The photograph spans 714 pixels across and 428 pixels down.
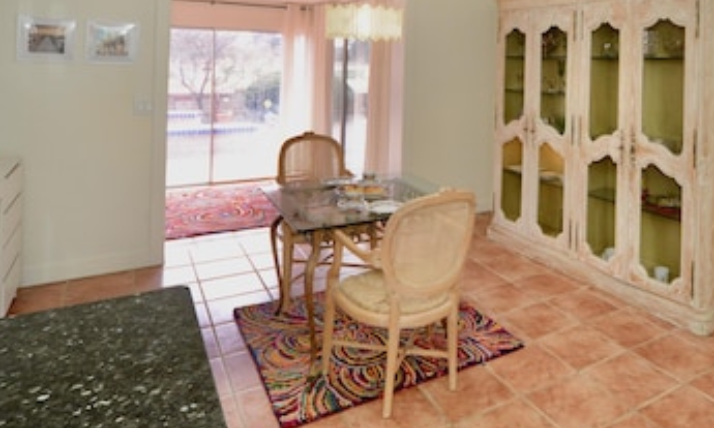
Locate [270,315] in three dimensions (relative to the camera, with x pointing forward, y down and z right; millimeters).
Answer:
(3376, 583, -487)

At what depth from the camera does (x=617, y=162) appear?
11.0 feet

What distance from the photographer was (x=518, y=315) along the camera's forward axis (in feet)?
10.7

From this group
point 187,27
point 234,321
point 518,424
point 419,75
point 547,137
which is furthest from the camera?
point 187,27

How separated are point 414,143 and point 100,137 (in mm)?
2432

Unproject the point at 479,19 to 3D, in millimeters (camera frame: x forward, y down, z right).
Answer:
(4907, -1802, 1143)

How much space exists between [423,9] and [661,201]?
2574 millimetres

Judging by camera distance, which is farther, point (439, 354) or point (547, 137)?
point (547, 137)

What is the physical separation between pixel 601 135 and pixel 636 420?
1.90 meters

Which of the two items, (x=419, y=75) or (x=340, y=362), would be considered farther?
(x=419, y=75)

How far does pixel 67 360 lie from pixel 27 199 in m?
3.25

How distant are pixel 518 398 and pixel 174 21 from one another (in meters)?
5.65

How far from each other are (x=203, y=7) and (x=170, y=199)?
2258 mm

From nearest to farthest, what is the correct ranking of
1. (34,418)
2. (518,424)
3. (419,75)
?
(34,418) → (518,424) → (419,75)

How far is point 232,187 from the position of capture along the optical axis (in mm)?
7174

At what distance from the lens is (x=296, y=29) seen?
698 centimetres

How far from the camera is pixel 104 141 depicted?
393cm

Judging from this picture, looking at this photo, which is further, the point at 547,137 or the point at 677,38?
the point at 547,137

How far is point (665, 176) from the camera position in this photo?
3.14 m

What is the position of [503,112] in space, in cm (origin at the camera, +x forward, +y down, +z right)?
(436, -83, 121)

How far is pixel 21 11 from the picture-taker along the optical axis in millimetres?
3569

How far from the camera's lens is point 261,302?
357 centimetres

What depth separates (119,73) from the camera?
3.87m
